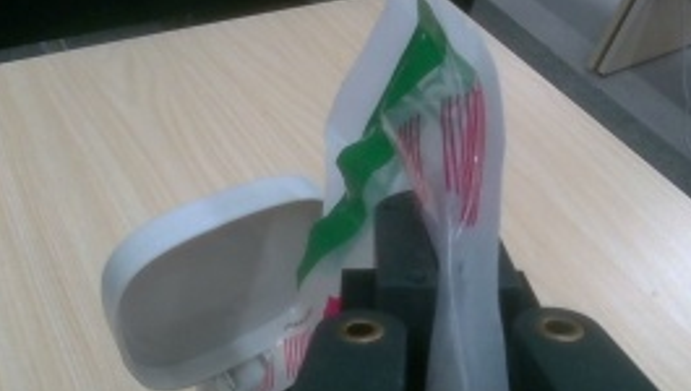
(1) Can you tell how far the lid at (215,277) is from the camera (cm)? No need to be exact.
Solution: 17 cm.
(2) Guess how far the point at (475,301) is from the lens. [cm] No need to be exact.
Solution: 8 cm.
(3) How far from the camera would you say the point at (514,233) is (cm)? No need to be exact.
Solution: 41 cm.
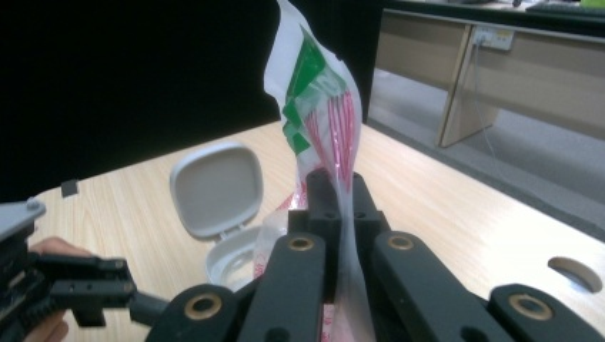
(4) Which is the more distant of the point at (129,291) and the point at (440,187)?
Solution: The point at (440,187).
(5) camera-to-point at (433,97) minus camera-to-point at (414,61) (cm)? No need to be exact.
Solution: 74 cm.
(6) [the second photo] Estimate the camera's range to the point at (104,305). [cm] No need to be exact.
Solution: 20 cm.
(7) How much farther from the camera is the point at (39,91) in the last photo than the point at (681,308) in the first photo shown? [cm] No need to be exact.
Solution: 30 cm.
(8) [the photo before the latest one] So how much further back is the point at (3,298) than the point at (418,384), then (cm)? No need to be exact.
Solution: 24 cm.
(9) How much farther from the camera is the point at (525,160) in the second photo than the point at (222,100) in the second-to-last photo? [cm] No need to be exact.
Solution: 134 cm.
